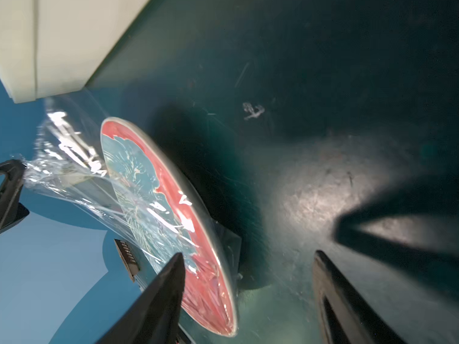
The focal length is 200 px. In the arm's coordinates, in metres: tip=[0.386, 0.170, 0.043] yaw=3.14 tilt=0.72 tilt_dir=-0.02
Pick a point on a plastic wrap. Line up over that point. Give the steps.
Plastic wrap: at (124, 187)
Going straight down, the gripper lands at: (283, 228)
Offset right in the image ≈ -0.197 m
Offset up in the image ≈ -0.049 m, after correcting for the viewing angle (in raw pixels, the point is above the landing spot)
Image right, in the arm's axes = (cos(yaw), sin(yaw)) = (cos(3.14), sin(3.14)) = (-1.000, 0.002)
Image up, in the arm's axes = (-sin(yaw), cos(yaw)) = (-0.002, -1.000)
Move = offset right × image right + offset up × image up = -0.197 × (-1.000, 0.002) + (-0.049) × (-0.002, -1.000) = (0.197, 0.049) m
Target = tip + move = (0.386, 0.170) + (0.197, 0.049) = (0.583, 0.219) m
Length of the move = √(0.197² + 0.049²) = 0.203 m
Lined up already (within 0.02 m)? 0.203 ≥ 0.02, so no
